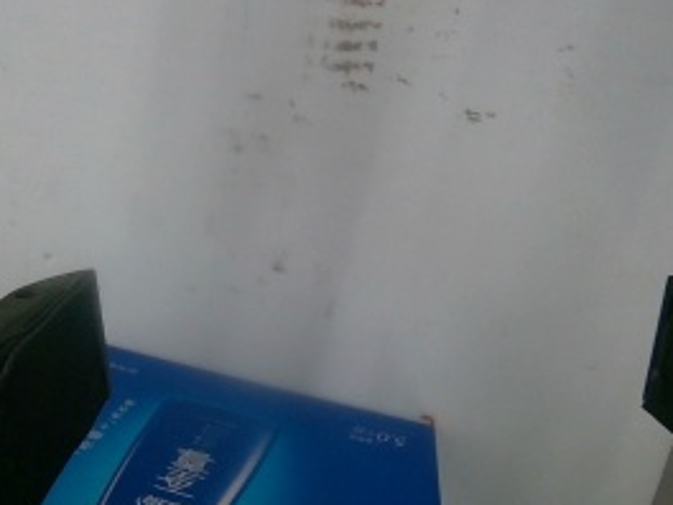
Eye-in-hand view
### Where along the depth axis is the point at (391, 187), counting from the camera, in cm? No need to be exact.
Approximately 32 cm

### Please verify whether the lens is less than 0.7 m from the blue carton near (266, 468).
Yes

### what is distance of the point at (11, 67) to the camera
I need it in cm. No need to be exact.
Approximately 34 cm

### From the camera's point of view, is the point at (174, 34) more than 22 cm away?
Yes

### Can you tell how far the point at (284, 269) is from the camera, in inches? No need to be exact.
Approximately 13 in

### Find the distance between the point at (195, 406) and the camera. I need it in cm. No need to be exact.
Approximately 31 cm

